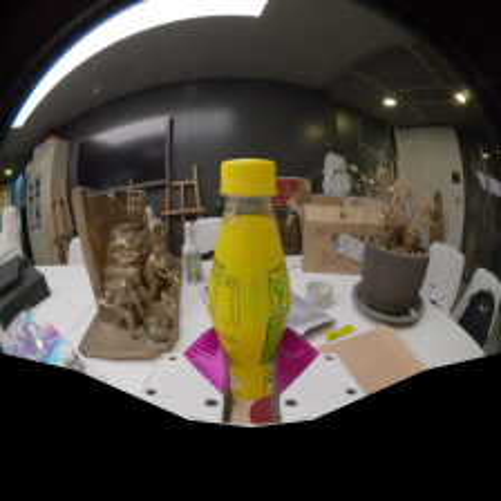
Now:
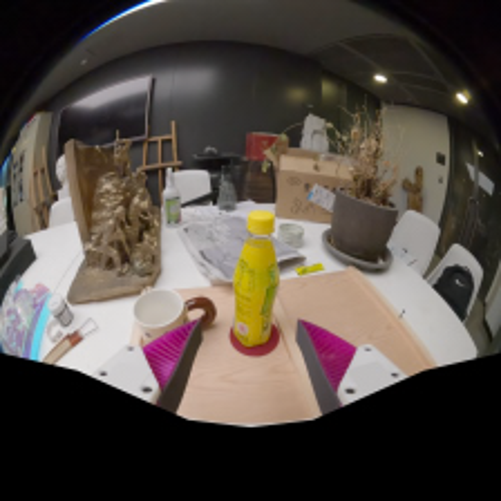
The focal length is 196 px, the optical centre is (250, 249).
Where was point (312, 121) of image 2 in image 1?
[331, 160]
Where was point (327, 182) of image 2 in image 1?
[355, 230]
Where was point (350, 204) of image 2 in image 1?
[381, 257]
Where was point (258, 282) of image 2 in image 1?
hidden
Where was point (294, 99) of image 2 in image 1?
[311, 137]
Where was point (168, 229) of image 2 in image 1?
[189, 286]
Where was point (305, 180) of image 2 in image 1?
[332, 230]
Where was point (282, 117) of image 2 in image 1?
[302, 158]
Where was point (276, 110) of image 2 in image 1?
[295, 152]
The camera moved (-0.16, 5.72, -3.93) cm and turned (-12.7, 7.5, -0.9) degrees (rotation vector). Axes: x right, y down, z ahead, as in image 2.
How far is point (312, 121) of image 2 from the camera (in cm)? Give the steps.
Same point in image 1: (331, 160)
Lens distortion: too large to triangulate
Depth ~ 185.0 cm
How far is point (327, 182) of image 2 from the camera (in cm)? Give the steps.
Same point in image 1: (355, 230)
Lens distortion: too large to triangulate
Depth ~ 74.5 cm
